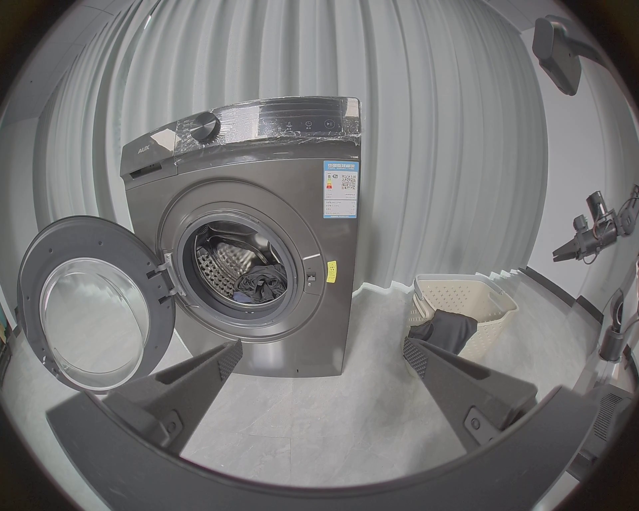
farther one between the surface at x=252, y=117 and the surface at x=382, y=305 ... surface at x=382, y=305
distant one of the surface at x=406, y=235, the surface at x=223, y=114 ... surface at x=406, y=235
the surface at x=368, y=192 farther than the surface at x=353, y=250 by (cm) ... 51.2
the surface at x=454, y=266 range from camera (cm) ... 110.3
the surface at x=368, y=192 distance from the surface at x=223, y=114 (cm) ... 78.5
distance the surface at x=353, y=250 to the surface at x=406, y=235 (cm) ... 82.0
